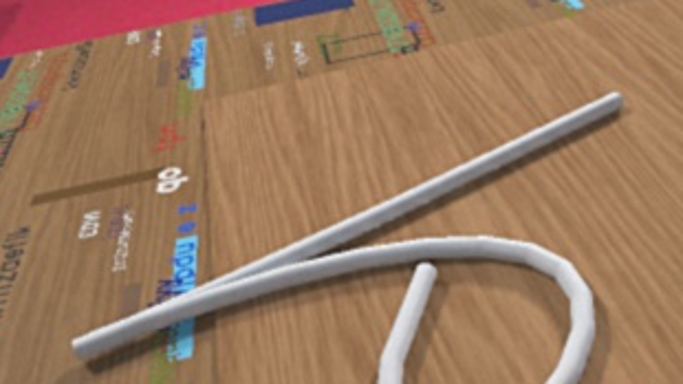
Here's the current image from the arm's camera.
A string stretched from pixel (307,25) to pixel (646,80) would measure 160 mm.
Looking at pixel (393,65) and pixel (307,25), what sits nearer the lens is pixel (393,65).
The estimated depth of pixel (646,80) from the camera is 276 mm.
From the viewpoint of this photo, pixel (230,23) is 398 mm away.
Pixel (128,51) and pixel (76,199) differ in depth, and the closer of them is pixel (76,199).
